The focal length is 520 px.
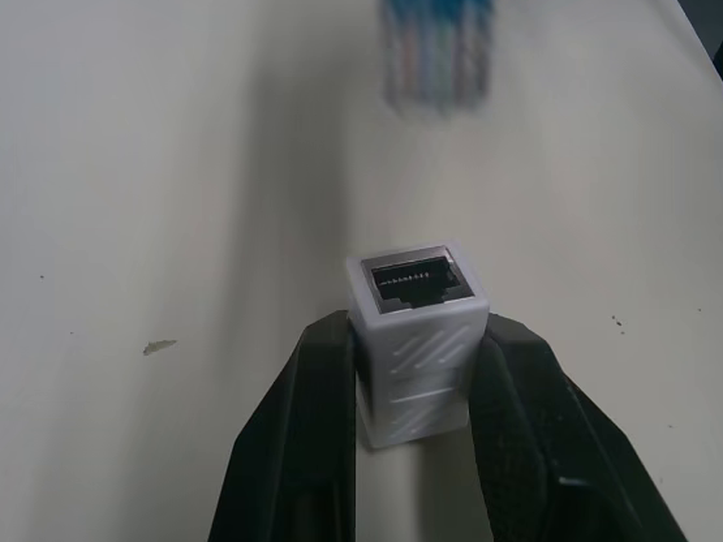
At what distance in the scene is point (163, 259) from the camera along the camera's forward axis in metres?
0.12

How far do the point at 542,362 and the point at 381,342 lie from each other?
25 mm

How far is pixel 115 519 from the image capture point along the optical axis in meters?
0.09

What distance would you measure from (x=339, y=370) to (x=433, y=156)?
89 millimetres

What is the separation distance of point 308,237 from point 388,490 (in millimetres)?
64

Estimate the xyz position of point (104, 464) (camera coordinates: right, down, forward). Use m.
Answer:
(-0.049, 0.037, 0.097)

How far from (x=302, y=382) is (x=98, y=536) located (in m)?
0.05

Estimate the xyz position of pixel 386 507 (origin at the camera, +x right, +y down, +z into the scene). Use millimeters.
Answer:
(5, 43, 93)

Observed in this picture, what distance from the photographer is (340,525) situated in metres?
0.06

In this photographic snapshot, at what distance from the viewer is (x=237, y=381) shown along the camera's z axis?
0.350 ft

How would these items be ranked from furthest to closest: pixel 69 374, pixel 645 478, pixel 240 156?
pixel 240 156
pixel 69 374
pixel 645 478

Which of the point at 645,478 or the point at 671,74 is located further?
the point at 671,74

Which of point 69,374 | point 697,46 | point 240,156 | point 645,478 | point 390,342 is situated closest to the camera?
point 645,478

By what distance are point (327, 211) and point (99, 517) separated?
0.275 feet

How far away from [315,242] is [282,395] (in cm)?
6.3

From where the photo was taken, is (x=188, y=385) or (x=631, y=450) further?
(x=188, y=385)

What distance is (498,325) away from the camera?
87 millimetres

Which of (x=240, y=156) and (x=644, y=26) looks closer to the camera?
(x=240, y=156)

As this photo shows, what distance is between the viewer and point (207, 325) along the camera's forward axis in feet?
0.38

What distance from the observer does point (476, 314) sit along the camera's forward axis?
0.08 m

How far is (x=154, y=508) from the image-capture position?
9.3 cm

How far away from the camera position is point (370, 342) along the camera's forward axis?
0.08m

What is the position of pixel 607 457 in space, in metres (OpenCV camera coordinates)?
(0.030, 0.023, 0.062)
